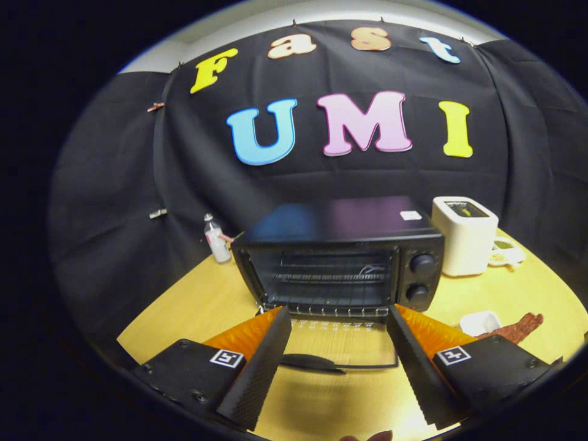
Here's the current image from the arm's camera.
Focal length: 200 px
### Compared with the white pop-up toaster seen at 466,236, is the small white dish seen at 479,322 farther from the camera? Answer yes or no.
No.

